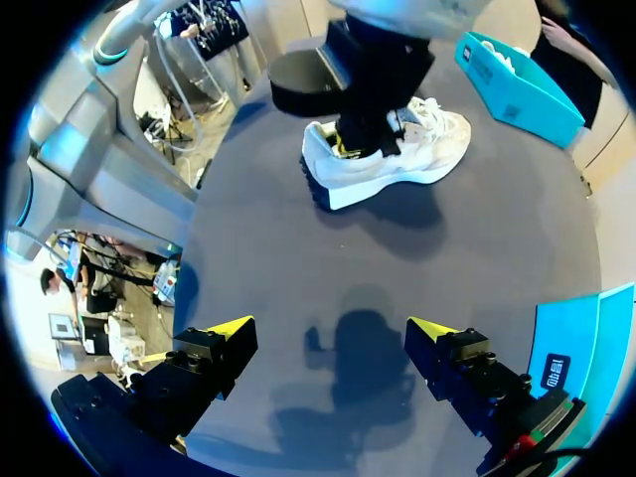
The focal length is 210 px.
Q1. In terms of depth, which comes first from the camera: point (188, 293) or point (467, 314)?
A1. point (467, 314)

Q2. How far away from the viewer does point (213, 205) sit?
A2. roughly 35.4 cm

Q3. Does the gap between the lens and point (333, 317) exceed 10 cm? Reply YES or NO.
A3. YES

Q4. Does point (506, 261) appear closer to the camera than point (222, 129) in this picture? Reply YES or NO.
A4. YES

